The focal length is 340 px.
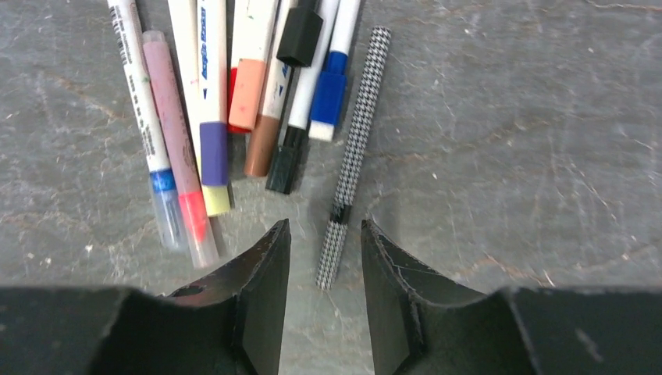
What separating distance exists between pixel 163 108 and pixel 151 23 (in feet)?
0.150

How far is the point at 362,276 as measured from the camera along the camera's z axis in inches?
7.03

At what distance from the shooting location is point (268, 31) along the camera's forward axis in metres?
0.152

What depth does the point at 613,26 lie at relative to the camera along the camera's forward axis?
156 millimetres

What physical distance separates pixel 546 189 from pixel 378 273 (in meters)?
0.121

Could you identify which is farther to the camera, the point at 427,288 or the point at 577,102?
the point at 577,102

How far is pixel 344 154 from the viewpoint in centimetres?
17.0

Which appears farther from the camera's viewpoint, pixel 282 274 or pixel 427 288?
pixel 282 274

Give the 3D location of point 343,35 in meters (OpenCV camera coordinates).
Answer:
(0.006, -0.070, 0.155)

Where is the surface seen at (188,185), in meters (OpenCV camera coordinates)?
(-0.070, -0.002, 0.169)

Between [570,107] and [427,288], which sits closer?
[427,288]

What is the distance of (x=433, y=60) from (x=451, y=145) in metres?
0.042

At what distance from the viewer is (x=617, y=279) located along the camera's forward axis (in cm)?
17.0

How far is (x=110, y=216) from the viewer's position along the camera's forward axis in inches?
7.24

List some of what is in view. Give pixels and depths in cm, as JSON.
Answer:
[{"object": "barcode strip", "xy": [123, 35], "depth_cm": 16.0}, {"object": "checked pen", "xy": [355, 117], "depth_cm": 16.2}]

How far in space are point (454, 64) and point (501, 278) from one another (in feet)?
0.363

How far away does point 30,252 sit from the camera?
19.0 cm

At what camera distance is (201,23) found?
0.156 meters
